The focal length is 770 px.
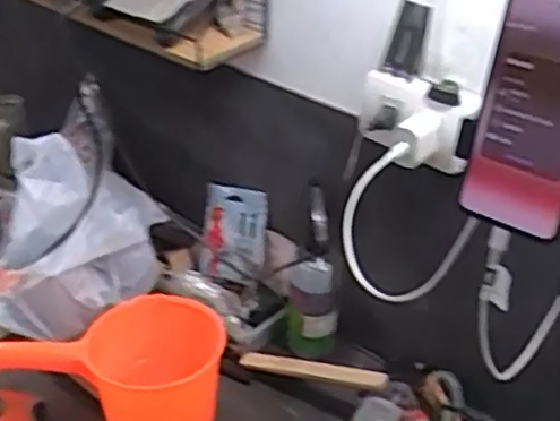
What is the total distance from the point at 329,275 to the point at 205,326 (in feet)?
0.543

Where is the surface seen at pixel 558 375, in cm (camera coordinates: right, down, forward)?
(30.2, 17.8, 83.8)

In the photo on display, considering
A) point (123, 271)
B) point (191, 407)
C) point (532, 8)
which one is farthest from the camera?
point (123, 271)

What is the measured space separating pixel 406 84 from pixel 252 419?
44.7 centimetres

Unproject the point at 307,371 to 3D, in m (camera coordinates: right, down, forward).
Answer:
(0.034, 0.200, 0.961)

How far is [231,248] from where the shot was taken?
3.598 ft

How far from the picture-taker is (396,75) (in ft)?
2.713

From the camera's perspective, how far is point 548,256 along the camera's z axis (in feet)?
2.092

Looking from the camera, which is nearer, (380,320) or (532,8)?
(532,8)

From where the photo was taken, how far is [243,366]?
3.323ft

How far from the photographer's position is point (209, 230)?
3.704ft

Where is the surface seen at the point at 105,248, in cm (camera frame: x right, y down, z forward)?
(-23.9, 5.2, 106.2)

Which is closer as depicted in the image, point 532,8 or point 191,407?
point 532,8

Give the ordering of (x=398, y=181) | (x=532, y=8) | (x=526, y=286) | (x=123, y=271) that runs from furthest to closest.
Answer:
1. (x=123, y=271)
2. (x=398, y=181)
3. (x=526, y=286)
4. (x=532, y=8)

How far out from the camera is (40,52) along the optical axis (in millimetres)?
1191

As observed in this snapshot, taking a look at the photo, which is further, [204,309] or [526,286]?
[204,309]

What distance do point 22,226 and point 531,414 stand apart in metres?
0.699

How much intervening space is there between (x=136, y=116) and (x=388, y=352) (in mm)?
500

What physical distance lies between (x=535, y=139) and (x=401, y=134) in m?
0.264

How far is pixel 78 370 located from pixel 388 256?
369 mm

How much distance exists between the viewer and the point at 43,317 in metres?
1.029

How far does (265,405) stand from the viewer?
0.973 m

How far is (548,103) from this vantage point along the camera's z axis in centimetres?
49.6
